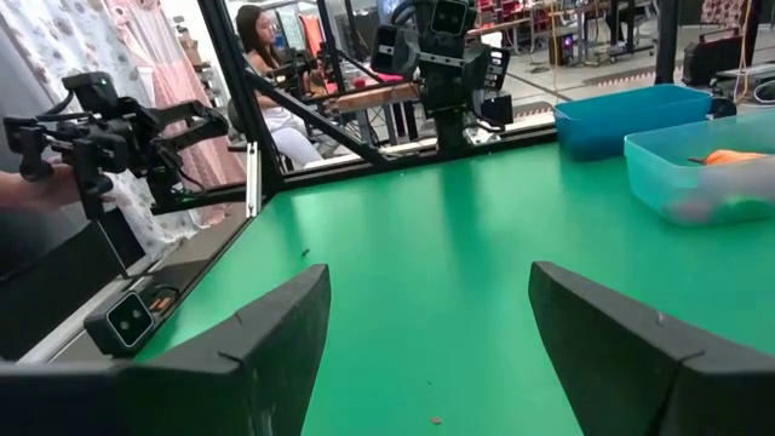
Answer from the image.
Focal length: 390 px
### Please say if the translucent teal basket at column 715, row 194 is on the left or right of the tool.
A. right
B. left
A. right

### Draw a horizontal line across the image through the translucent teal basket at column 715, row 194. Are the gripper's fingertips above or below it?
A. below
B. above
A. below

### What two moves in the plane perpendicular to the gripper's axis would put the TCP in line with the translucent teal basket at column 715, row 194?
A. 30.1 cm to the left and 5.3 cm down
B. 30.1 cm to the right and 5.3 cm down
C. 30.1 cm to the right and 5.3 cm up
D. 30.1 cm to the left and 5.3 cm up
B. 30.1 cm to the right and 5.3 cm down

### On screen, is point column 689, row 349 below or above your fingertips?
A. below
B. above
A. below

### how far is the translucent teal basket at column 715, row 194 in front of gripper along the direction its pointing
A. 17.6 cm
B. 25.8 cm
B. 25.8 cm

